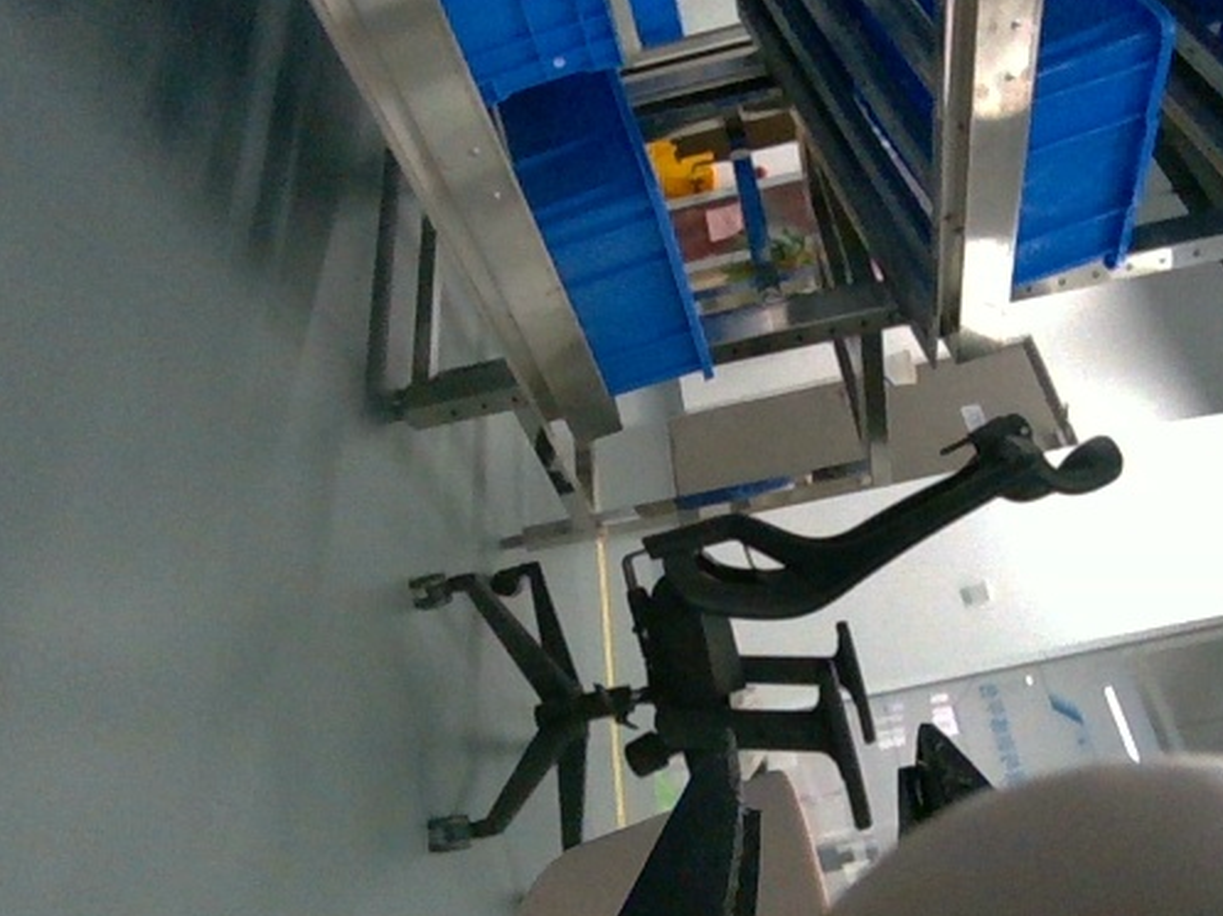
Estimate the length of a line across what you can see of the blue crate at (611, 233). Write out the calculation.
Actual size ≈ 15.0 cm
Edges: (553, 254), (667, 214)
Size in pixels = √((667 - 553)² + (254 - 214)²) = 121 px
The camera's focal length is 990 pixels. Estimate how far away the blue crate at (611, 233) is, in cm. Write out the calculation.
Distance = focal length × actual size / size in pixels = 990 × 15.0 / 121 = 122.7 cm
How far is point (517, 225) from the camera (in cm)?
113.4
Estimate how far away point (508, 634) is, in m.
1.636
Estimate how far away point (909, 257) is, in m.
1.429
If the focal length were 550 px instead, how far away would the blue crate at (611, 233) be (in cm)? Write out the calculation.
Distance = focal length × actual size / size in pixels = 550 × 15.0 / 121 = 68.2 cm
